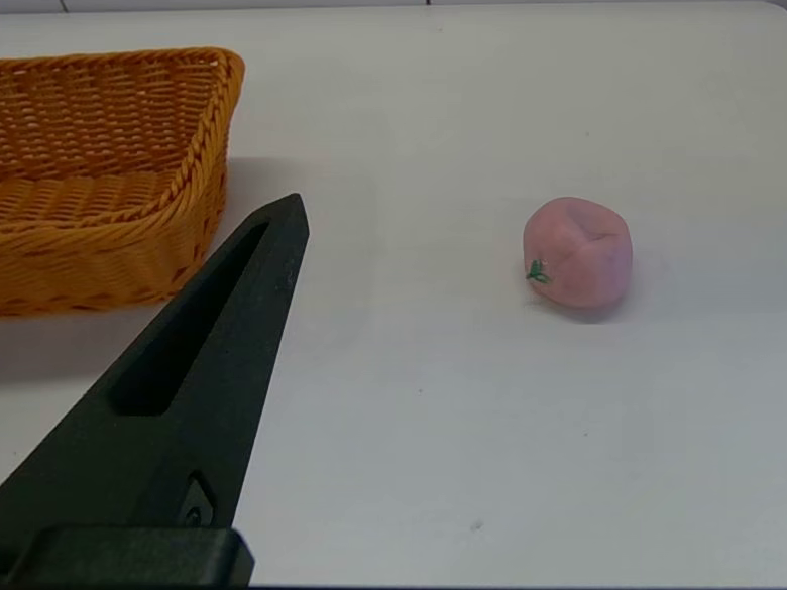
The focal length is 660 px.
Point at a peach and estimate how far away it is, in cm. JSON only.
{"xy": [577, 253], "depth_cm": 35.3}
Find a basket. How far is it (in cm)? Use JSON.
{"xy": [28, 174], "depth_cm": 47.5}
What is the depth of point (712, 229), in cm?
42.1
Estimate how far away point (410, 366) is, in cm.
35.3
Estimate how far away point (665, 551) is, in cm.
27.9
